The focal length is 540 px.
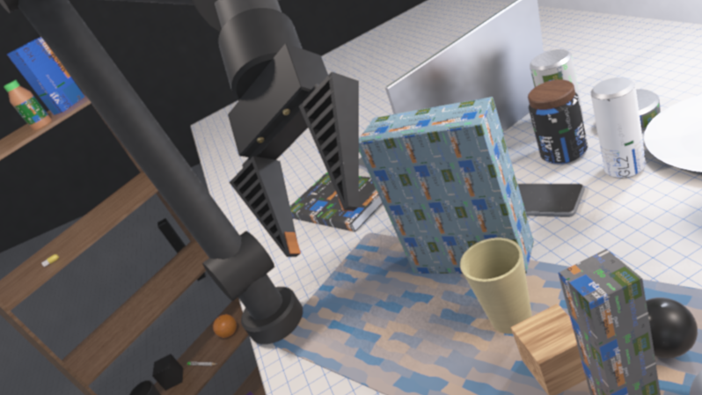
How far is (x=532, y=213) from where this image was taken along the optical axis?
0.75 meters

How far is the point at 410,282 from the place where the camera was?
74.3 cm

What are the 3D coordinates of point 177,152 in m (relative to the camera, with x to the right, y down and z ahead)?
(-0.220, -0.057, 0.683)

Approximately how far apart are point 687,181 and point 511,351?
0.34m

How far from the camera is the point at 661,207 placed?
0.67 m

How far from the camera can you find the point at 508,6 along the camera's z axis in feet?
2.85

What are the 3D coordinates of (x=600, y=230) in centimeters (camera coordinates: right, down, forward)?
(32.1, 4.2, 68.4)

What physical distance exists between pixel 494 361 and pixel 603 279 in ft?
0.74

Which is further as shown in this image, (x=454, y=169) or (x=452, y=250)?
(x=452, y=250)

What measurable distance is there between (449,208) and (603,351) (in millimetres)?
275

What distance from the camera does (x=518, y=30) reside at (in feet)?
2.95

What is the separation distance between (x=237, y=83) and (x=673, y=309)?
43.4 cm

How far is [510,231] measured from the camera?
637mm

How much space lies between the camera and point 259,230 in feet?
3.41

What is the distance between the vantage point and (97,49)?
0.64m

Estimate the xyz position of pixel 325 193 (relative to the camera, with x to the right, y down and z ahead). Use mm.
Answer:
(-49, -7, 1015)

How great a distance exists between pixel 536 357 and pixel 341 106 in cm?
32.1

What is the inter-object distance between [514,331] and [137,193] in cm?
128.9

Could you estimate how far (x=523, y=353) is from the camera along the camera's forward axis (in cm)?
54.3
